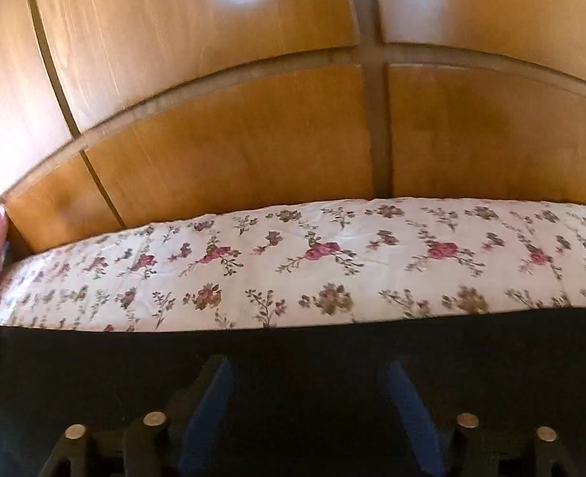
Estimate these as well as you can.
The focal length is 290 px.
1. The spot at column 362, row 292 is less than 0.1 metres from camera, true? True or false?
False.
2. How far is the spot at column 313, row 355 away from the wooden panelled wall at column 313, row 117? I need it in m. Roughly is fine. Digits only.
0.21
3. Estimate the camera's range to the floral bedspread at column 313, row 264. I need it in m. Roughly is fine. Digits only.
0.26
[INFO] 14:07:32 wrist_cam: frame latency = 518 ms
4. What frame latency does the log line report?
The log line reports a frame latency of 518 ms.
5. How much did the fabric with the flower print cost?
The photo can't show that.
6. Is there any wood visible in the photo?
Yes, there is.
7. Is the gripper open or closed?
It's open.
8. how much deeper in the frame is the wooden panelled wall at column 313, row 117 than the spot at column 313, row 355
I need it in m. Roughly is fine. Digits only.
0.09
